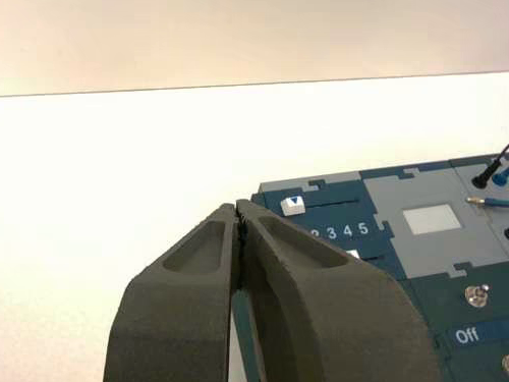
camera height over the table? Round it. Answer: ~16 in
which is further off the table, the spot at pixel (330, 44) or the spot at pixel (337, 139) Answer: the spot at pixel (330, 44)
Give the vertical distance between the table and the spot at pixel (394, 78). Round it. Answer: ~0 in
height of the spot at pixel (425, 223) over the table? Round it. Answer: ~3 in
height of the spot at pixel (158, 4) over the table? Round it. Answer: ~5 in
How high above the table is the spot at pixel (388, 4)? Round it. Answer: ~4 in
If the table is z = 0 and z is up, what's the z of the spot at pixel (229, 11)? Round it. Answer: ~4 in
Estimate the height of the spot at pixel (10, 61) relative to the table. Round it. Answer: ~2 in
